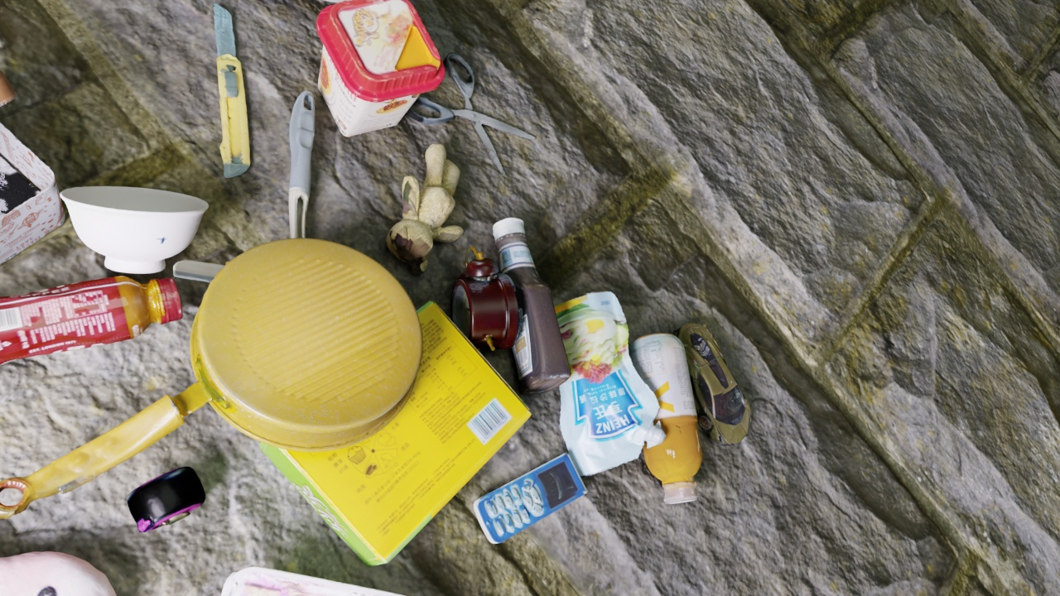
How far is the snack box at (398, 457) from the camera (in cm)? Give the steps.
Edge pixels: (316, 512), (487, 361)
Actual span ≈ 22.0 cm
Span in the image = √((487 − 316)² + (512 − 361)²) = 228 px
Focal length ≈ 760 px
Distance from the camera = focal length × actual span ÷ span in the image = 760 × 22.0 ÷ 228 = 73.3 cm
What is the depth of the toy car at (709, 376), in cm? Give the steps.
Edge pixels: (701, 324), (731, 444)
Actual span ≈ 15.3 cm
Span in the image = √((731 − 701)² + (444 − 324)²) = 124 px
Distance from the camera = focal length × actual span ÷ span in the image = 760 × 15.3 ÷ 124 = 93.8 cm
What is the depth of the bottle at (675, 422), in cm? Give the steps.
Edge pixels: (656, 333), (679, 504)
Actual span ≈ 19.7 cm
Span in the image = √((679 − 656)² + (504 − 333)²) = 173 px
Distance from the camera = focal length × actual span ÷ span in the image = 760 × 19.7 ÷ 173 = 86.5 cm
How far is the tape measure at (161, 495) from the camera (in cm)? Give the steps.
Edge pixels: (132, 514), (201, 483)
Actual span ≈ 6.4 cm
Span in the image = √((201 − 132)² + (514 − 483)²) = 76 px
Distance from the camera = focal length × actual span ÷ span in the image = 760 × 6.4 ÷ 76 = 64.0 cm
